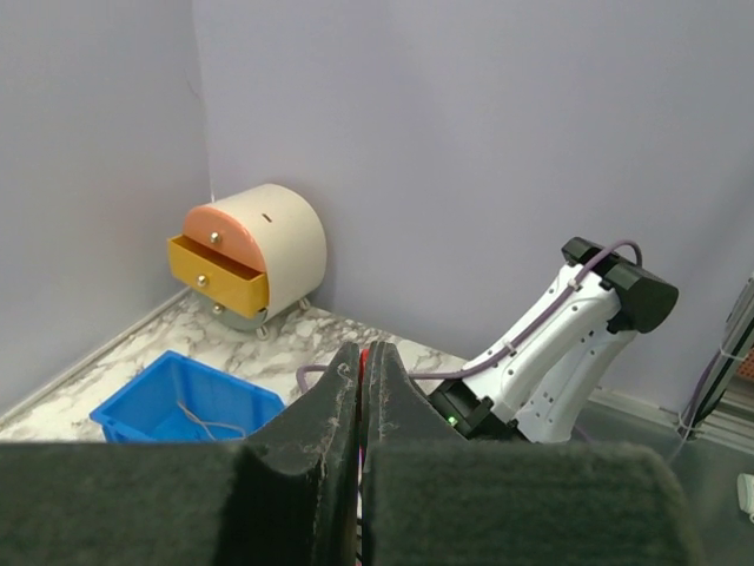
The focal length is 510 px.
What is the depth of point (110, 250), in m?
0.903
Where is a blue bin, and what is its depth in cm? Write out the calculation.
Position in the image: (141, 415)
Endpoints: (109, 398), (275, 394)
Apparent size = sqrt((275 - 109)^2 + (398 - 394)^2) = 166 px
Physical size: about 22.9 cm
Distance = focal length * physical size / apparent size = 510 * 22.9 / 166 = 70.4 cm
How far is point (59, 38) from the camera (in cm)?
71.5
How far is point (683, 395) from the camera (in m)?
0.917
